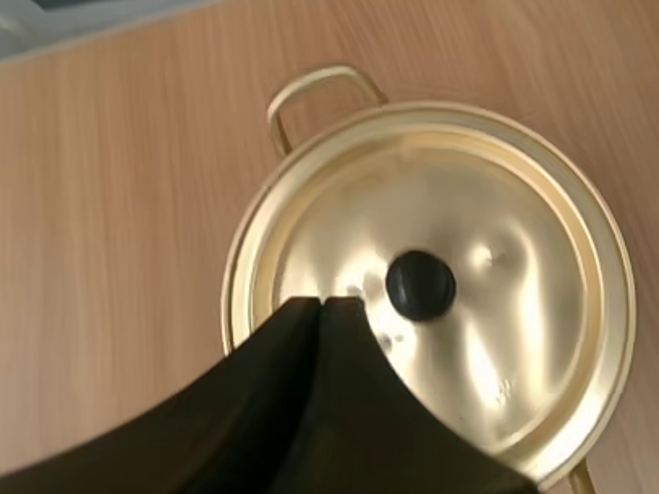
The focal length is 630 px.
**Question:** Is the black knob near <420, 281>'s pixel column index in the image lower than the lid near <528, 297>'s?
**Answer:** Yes

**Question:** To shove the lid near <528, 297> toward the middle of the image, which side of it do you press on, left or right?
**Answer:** Right

